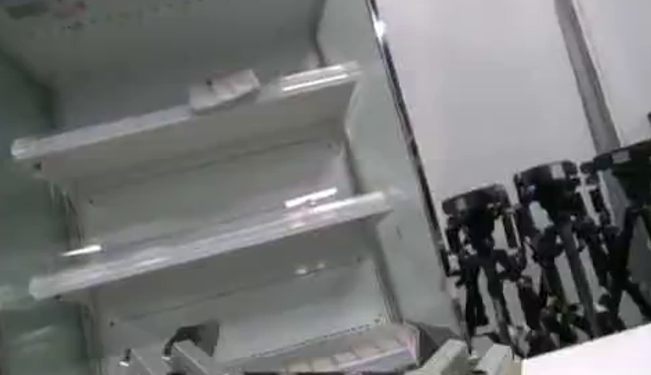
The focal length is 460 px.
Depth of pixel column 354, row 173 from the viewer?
About 152.2 centimeters
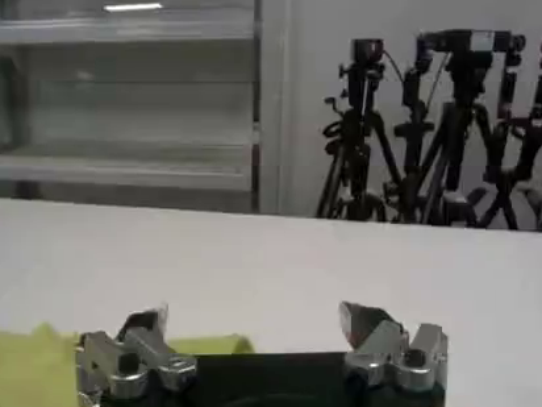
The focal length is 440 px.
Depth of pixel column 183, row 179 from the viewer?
About 110.4 centimeters
